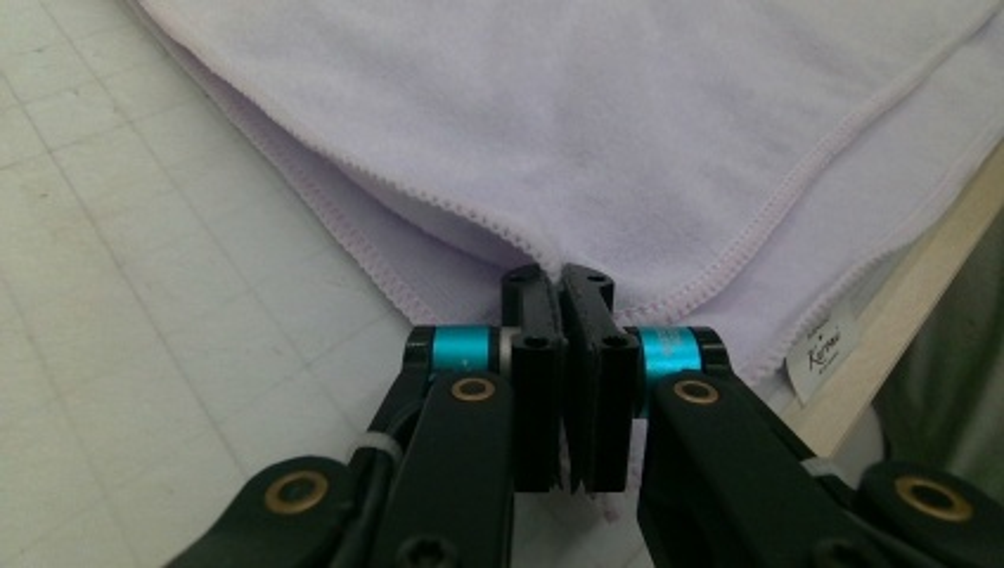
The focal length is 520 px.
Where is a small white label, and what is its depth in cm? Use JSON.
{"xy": [827, 344], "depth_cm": 12.8}
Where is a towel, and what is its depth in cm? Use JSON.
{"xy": [699, 147], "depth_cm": 15.9}
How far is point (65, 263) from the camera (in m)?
0.118
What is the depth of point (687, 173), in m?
0.151
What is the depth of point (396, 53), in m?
0.157
